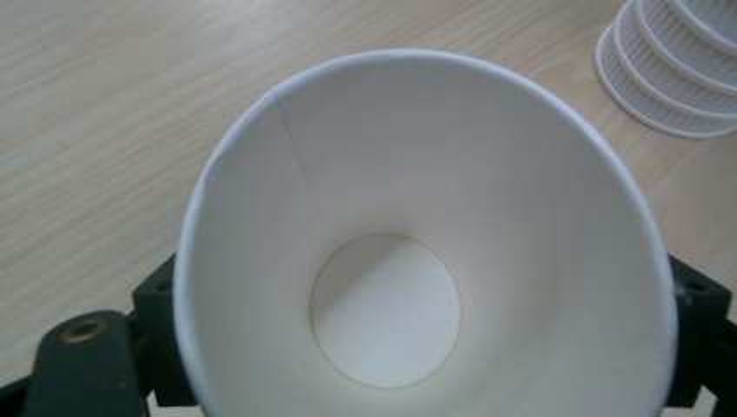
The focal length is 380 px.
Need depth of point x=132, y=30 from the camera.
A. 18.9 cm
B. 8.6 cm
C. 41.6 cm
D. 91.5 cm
A
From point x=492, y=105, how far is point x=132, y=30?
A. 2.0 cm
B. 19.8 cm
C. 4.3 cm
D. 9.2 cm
B
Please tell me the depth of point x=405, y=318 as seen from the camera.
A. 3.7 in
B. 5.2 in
B
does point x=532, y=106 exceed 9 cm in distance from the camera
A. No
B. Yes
A
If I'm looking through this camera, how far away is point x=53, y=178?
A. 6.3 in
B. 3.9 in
A
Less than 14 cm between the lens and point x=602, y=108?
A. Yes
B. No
B
